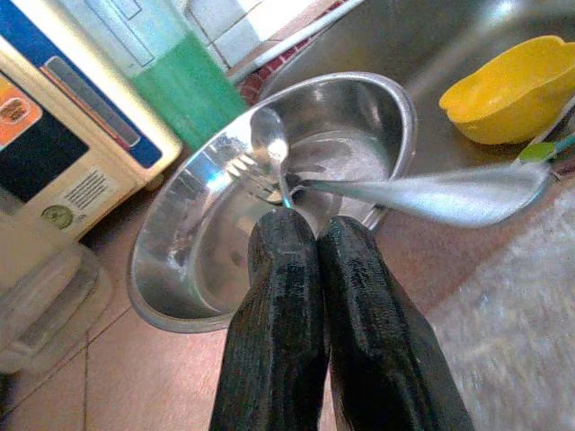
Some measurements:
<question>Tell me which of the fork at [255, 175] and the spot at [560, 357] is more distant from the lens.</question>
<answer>the fork at [255, 175]</answer>
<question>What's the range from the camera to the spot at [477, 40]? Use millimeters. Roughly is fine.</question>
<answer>approximately 457 millimetres</answer>
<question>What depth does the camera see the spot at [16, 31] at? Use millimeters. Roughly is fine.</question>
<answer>approximately 211 millimetres</answer>
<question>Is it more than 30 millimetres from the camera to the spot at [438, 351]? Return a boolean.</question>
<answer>true</answer>
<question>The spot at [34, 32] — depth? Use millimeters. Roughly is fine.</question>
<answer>approximately 215 millimetres</answer>
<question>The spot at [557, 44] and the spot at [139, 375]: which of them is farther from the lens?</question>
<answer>the spot at [557, 44]</answer>
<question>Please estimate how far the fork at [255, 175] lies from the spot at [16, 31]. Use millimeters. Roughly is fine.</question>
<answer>approximately 163 millimetres</answer>
